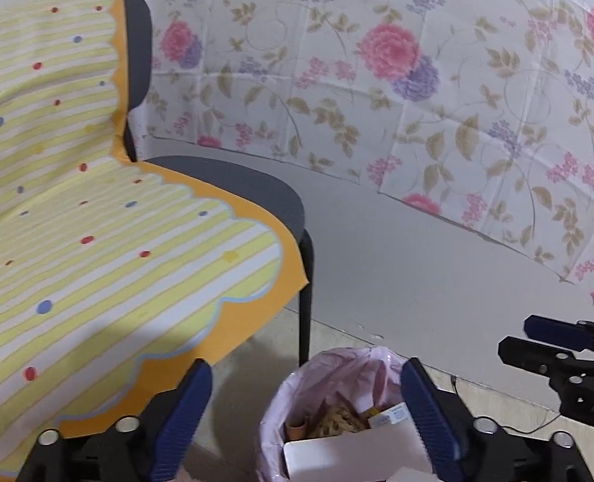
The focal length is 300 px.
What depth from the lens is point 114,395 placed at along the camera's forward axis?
148 mm

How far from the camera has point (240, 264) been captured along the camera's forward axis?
0.815 feet

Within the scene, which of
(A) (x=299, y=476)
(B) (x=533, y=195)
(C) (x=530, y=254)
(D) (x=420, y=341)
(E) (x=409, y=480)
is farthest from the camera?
(D) (x=420, y=341)

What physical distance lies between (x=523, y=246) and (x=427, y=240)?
20.7cm

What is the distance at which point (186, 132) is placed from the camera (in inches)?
27.54

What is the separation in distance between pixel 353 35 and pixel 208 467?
85.6 cm

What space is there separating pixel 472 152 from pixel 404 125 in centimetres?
13.1

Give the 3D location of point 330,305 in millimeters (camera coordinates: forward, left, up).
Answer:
(762, -86, -166)

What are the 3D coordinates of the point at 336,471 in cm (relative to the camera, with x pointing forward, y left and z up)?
(33.5, -5.6, -32.4)

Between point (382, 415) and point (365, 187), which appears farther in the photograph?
point (365, 187)

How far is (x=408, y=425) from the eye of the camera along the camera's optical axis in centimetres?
33.2

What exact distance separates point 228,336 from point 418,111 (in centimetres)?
47.6

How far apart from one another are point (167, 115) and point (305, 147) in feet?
1.300

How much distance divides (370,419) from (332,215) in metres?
0.412

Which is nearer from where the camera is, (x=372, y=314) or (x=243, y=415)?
(x=243, y=415)

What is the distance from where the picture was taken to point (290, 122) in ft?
1.912

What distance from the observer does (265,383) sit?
0.637 meters

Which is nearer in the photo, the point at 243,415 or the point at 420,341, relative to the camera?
the point at 243,415

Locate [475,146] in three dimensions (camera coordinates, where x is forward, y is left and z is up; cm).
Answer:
(44.9, -31.0, 17.8)

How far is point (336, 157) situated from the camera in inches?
22.76

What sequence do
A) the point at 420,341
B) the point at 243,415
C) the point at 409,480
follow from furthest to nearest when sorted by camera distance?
the point at 420,341
the point at 243,415
the point at 409,480

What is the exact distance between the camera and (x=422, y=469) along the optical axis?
0.291 meters

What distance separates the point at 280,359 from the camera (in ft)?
2.302
